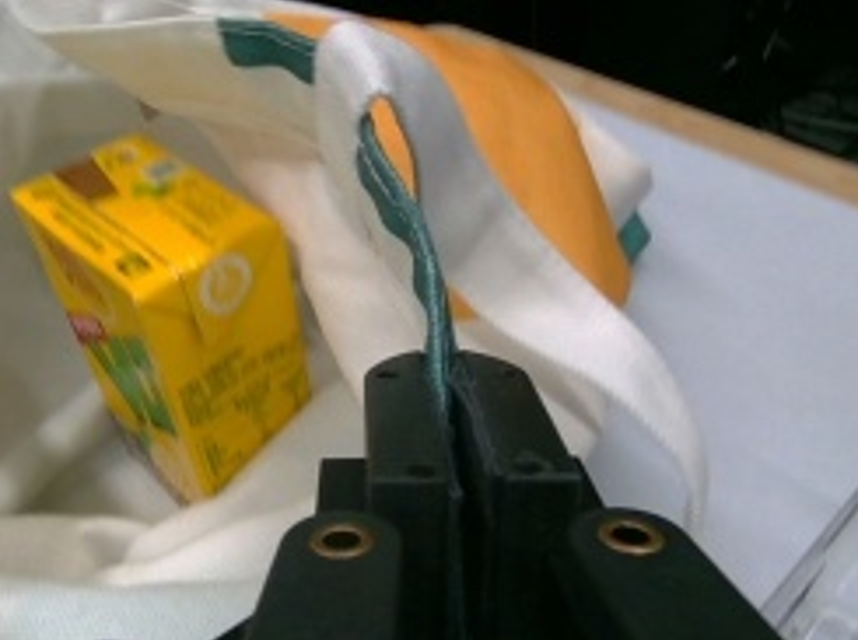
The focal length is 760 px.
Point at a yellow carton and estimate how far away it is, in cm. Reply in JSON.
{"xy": [169, 340], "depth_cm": 17.4}
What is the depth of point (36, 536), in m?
0.226
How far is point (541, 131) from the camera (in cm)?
23.6
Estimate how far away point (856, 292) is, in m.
0.304
